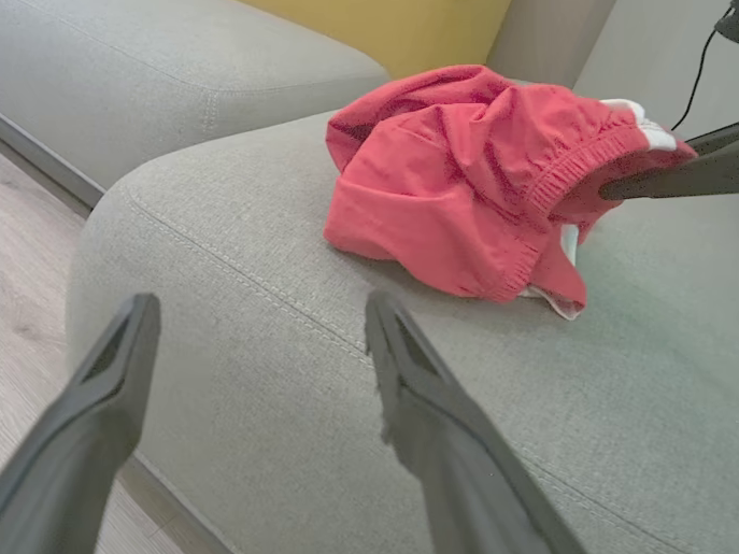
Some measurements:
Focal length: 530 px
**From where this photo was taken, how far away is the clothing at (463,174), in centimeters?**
Approximately 31.9 centimetres

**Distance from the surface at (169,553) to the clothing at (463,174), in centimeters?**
Approximately 44.9 centimetres

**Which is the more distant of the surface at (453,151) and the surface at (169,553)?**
The surface at (169,553)

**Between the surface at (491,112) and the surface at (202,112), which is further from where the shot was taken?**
The surface at (202,112)

